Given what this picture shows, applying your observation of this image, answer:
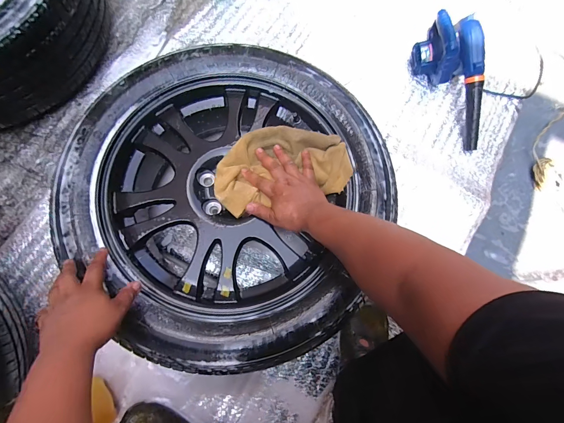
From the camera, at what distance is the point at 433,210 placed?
0.803 meters

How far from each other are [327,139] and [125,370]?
0.671m

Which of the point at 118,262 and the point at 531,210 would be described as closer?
the point at 118,262

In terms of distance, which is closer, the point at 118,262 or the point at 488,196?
the point at 118,262

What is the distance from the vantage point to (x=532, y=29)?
961 mm

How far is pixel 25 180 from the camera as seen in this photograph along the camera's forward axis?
2.530ft

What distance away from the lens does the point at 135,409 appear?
644 millimetres

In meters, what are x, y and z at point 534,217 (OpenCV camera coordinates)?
(0.705, 0.018, 0.841)

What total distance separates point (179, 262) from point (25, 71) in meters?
0.553

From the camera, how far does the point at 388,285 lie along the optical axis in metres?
0.336

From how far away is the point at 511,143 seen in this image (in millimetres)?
889

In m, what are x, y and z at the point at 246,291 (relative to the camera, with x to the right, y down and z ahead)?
(-0.067, 0.153, 0.577)

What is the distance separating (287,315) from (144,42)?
0.872 m

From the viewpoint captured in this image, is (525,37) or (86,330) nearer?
(86,330)

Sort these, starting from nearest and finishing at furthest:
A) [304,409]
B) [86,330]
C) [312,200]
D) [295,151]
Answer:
[86,330] < [312,200] < [295,151] < [304,409]

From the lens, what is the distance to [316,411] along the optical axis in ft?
2.261

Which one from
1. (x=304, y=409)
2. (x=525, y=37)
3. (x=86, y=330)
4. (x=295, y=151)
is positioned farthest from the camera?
(x=525, y=37)

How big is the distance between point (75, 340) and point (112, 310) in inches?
2.42

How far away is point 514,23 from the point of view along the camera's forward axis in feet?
3.119

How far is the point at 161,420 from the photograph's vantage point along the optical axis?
625 mm

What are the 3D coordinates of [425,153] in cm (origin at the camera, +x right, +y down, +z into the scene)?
(40.3, -16.4, 84.9)

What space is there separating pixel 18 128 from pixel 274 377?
0.913 metres

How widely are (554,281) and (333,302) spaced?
704mm
